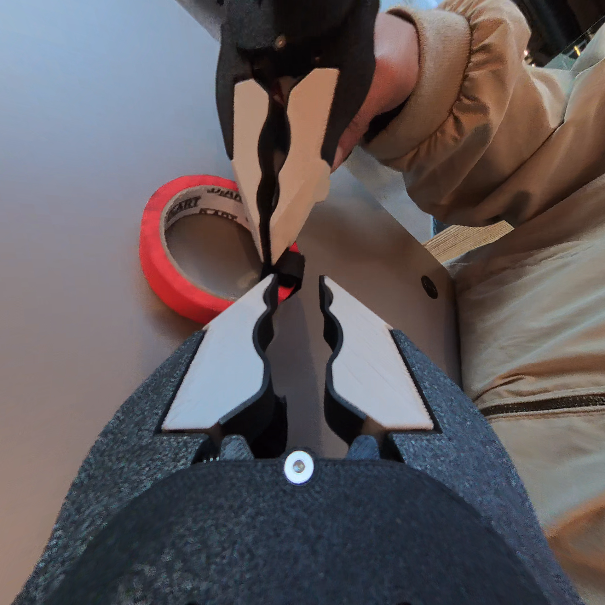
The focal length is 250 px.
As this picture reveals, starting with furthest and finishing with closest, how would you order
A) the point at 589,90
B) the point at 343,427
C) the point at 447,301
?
the point at 447,301 > the point at 589,90 > the point at 343,427

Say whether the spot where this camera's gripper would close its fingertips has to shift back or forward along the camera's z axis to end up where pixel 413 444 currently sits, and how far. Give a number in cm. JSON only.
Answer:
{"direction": "back", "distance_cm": 9.3}

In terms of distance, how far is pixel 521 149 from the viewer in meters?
0.249

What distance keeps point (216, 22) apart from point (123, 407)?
347.3 centimetres

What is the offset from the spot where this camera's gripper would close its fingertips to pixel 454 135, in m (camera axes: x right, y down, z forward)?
(0.137, -0.136, 0.076)

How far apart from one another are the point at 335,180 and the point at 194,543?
1.103 ft

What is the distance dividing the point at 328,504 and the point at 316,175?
139mm

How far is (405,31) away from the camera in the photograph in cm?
17.5

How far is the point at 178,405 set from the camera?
6.8 cm

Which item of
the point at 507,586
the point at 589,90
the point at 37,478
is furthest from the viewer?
the point at 589,90

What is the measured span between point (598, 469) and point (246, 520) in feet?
0.823

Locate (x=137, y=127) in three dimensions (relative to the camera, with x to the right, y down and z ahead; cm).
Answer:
(-11.9, -12.6, 18.3)

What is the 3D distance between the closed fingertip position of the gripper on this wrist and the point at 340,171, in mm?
243

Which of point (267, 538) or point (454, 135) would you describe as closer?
point (267, 538)

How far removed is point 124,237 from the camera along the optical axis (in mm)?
149

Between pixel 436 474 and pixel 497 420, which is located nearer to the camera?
pixel 436 474

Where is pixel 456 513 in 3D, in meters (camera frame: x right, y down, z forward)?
(0.028, 0.038, 0.045)

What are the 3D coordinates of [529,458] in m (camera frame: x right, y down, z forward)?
(0.179, 0.123, 0.200)

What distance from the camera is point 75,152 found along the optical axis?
0.497ft

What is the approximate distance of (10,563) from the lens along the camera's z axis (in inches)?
3.42

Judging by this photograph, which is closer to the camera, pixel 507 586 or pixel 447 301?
pixel 507 586

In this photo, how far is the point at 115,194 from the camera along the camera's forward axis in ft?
0.511

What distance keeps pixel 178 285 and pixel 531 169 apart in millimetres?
341

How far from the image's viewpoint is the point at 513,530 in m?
0.046

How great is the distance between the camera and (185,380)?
74 mm

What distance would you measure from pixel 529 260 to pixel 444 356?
5.64 inches

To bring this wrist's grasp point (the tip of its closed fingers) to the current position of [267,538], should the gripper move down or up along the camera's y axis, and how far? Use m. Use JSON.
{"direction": "down", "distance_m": 0.054}
